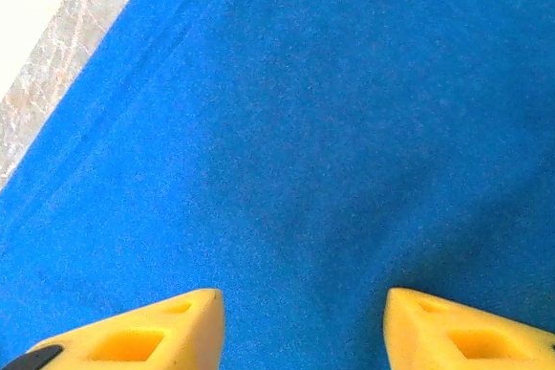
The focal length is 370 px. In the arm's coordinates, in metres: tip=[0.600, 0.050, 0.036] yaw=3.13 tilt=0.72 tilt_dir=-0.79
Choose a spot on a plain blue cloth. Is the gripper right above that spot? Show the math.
Plain blue cloth: at (307, 127)
Going straight down, the gripper lands at: (328, 292)
Offset right in the picture ~ -0.007 m
Offset up in the picture ~ 0.047 m
Picture right, in the arm's axes = (cos(yaw), sin(yaw)) = (cos(3.13), sin(3.13)) = (-1.000, 0.012)
Picture up, in the arm's axes = (-sin(yaw), cos(yaw)) = (-0.012, -1.000)
Move = offset right * picture right + offset up * picture up = -0.007 * (-1.000, 0.012) + 0.047 * (-0.012, -1.000) = (0.006, -0.047) m
Target = tip + move = (0.600, 0.050) + (0.006, -0.047) = (0.606, 0.003) m
Length of the move = sqrt(0.006**2 + (-0.047)**2) = 0.047 m
Lined up (within 0.02 m)? 0.047 >= 0.02, so no
